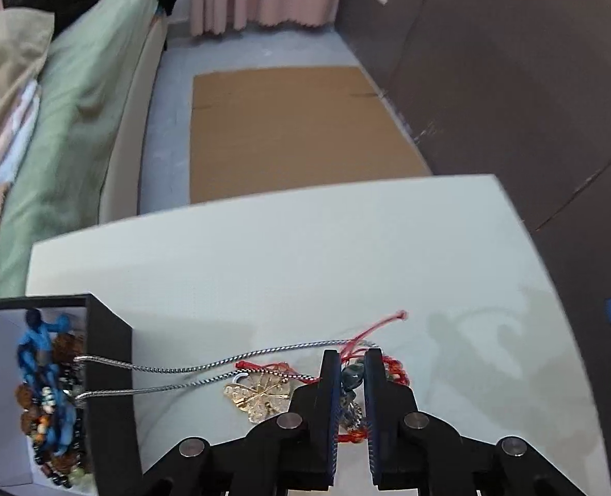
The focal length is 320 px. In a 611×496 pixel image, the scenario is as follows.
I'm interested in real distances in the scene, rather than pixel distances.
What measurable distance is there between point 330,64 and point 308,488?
1.379 meters

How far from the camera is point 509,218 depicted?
0.255m

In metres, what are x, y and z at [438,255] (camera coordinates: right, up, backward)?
(0.102, -0.005, -0.228)

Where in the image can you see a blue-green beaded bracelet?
(350,385)

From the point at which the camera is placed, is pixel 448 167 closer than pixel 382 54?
Yes

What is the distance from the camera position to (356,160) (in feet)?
2.920

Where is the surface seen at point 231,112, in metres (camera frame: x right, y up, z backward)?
(-0.250, 0.440, -0.952)

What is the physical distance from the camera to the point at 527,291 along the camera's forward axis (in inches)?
8.60

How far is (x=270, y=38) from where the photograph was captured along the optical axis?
1256mm

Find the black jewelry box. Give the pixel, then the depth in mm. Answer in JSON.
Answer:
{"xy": [110, 382], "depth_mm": 133}

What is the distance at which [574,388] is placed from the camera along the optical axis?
0.175 meters

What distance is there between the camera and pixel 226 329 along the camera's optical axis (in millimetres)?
188

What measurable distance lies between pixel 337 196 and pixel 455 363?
0.499ft

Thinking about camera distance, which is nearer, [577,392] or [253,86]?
[577,392]

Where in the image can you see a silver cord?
(182, 372)

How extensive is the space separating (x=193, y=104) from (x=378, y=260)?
39.41 inches

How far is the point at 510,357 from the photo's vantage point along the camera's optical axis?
191 mm

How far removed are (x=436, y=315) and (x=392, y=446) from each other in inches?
6.10

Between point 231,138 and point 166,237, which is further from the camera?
point 231,138

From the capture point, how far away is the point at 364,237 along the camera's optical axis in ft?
0.753
